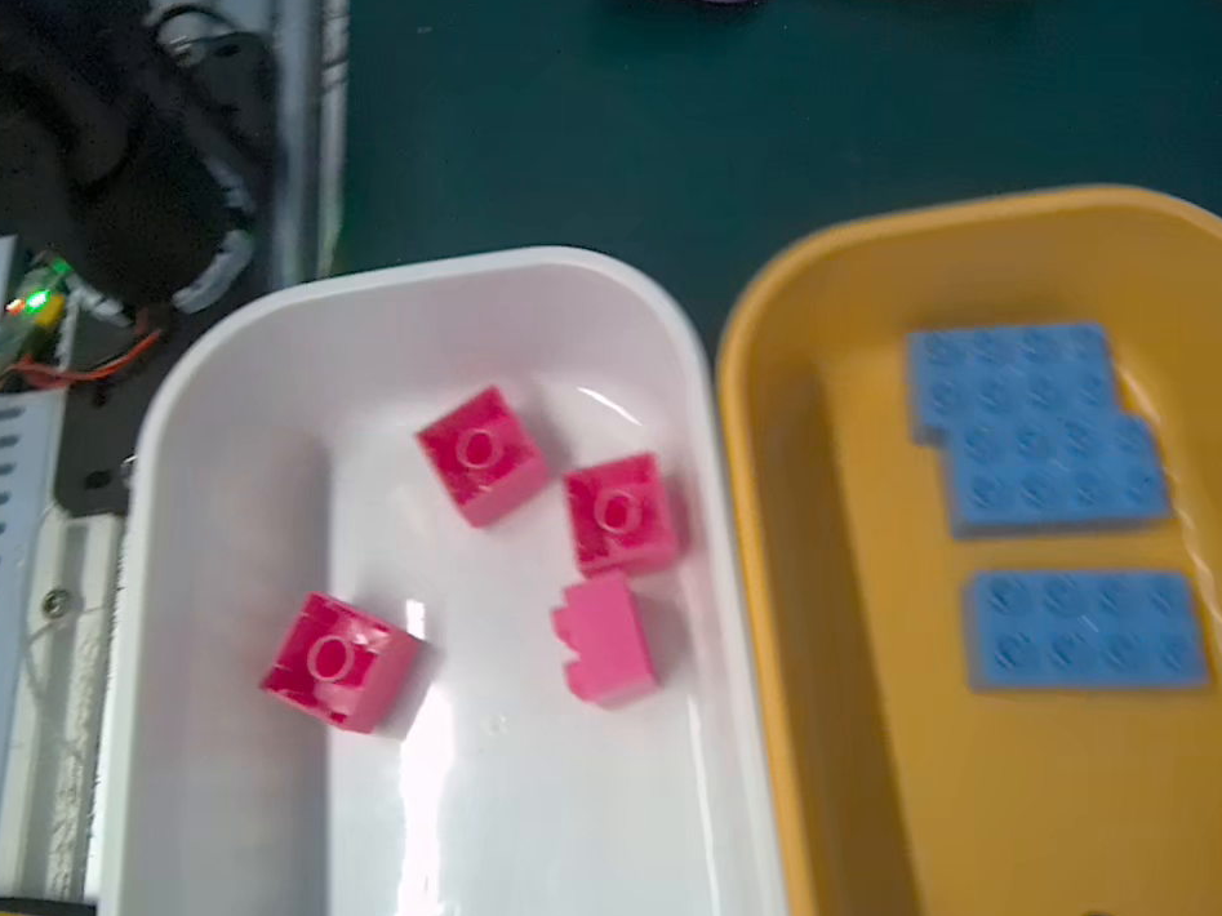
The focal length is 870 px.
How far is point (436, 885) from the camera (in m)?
0.266
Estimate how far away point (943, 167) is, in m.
0.339
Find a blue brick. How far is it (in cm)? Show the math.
Position in the image: (1060, 627)
Opposite edges: (967, 632), (1199, 627)
Apparent size = √((1199 − 967)² + (632 − 627)²) = 232 px
Actual size ≈ 6.8 cm
Depth = focal length × actual size ÷ apparent size = 870 × 6.8 ÷ 232 = 25.5 cm
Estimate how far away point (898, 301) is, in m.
0.290
